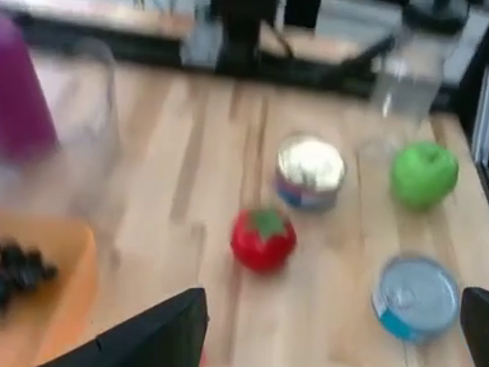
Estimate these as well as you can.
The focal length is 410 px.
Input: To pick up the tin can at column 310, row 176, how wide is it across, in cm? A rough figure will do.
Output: 8 centimetres wide.
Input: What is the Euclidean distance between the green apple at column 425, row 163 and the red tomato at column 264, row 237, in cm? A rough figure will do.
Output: Just about 22 centimetres.
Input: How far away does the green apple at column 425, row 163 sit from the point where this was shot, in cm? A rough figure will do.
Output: 48 centimetres.
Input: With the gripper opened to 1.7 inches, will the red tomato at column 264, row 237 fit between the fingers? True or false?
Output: False.
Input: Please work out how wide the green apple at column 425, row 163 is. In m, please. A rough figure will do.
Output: roughly 0.07 metres
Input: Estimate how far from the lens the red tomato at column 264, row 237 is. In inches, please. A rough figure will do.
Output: The red tomato at column 264, row 237 sits about 15 inches away.
